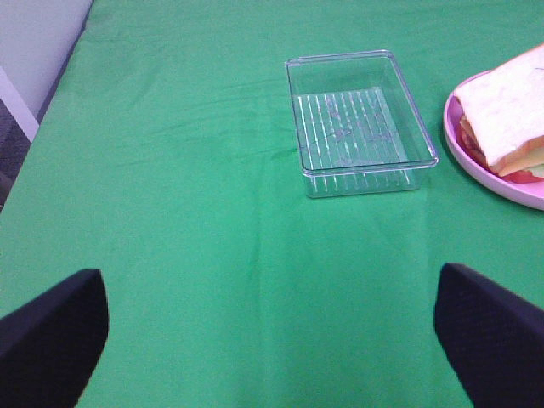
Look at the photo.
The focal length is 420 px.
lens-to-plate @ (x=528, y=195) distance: 40.0 cm
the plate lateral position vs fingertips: right 24.8 cm
